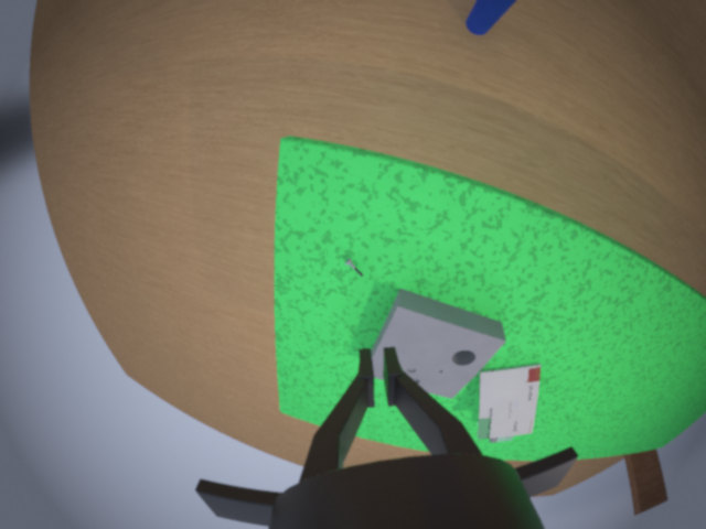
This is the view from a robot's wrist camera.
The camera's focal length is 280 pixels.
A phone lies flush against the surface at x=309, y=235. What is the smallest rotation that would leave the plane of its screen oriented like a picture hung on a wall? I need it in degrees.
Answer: 90°
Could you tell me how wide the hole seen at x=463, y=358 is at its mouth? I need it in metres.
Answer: 0.03 metres
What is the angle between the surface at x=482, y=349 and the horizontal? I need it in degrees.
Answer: 0°
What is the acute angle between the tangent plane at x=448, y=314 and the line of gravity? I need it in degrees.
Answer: 0°
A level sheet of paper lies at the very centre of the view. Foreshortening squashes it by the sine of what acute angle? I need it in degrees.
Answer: 55°
